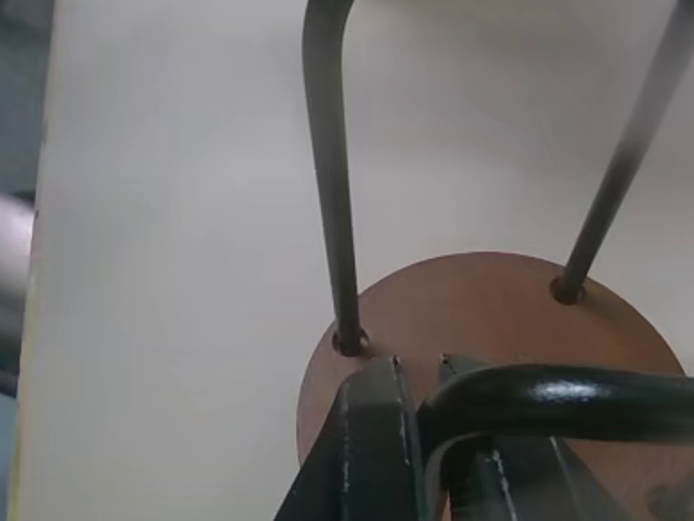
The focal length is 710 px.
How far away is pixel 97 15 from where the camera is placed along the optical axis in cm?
27.3

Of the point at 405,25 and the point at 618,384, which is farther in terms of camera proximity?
the point at 405,25

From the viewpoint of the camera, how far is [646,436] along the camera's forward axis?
0.063 meters

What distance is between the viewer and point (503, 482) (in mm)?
66

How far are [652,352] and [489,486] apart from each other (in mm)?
138

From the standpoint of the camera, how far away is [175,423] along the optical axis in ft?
0.674

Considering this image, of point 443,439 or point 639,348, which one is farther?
point 639,348

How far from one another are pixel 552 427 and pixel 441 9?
0.231 metres

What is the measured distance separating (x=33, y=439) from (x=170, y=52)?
14.5cm

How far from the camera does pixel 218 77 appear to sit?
0.850 ft

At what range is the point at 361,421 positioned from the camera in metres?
0.073

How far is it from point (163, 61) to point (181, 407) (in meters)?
0.130

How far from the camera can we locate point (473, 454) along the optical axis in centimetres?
7.2

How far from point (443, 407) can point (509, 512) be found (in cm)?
1.3

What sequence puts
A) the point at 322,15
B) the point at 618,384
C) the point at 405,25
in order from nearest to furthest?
the point at 618,384 < the point at 322,15 < the point at 405,25

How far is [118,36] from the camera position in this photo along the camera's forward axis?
0.881ft

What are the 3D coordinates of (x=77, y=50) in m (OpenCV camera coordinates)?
(-0.100, -0.077, 0.266)

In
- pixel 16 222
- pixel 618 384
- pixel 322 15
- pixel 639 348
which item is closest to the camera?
pixel 618 384

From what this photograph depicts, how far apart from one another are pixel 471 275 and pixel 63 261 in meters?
0.131

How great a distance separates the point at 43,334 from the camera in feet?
0.718

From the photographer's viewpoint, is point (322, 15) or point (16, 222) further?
point (16, 222)

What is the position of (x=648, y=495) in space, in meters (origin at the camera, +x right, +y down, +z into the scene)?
(0.067, 0.052, 0.151)

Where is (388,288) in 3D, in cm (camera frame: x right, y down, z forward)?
(1.2, 0.8, 20.4)
